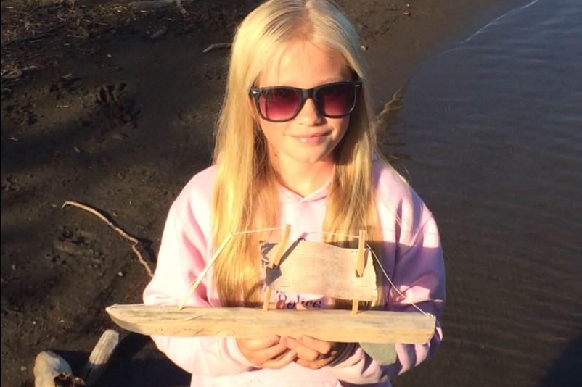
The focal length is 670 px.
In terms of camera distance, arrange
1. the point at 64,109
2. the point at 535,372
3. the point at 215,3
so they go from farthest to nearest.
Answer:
the point at 215,3
the point at 64,109
the point at 535,372

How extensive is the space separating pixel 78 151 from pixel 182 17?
2979 millimetres

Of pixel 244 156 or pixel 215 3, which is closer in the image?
pixel 244 156

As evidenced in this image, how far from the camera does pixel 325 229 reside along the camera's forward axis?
7.56 feet

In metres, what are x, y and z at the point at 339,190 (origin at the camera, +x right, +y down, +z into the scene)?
(0.17, -0.01, 2.35)

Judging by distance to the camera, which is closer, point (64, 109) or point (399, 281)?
point (399, 281)

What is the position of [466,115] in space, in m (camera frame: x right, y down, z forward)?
(2.05, -0.91, 7.81)

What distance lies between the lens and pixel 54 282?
488 centimetres

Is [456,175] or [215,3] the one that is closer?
[456,175]

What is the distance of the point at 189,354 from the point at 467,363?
10.6 ft

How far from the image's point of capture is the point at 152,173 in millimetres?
6108

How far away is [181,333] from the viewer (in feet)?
6.48

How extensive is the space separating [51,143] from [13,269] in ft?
5.30

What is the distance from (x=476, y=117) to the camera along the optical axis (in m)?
7.79

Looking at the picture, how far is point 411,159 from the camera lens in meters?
6.96

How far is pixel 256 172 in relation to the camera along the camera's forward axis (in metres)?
2.39

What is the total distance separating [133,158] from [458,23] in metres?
5.76

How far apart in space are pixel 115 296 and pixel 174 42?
4.05 m

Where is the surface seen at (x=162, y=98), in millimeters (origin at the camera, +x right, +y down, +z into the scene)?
(-1347, -997, 7137)

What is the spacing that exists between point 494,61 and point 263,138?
290 inches

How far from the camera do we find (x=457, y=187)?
6.64 meters

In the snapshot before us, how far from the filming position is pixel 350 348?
2.17 metres

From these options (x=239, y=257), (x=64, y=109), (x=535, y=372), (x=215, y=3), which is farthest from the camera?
(x=215, y=3)
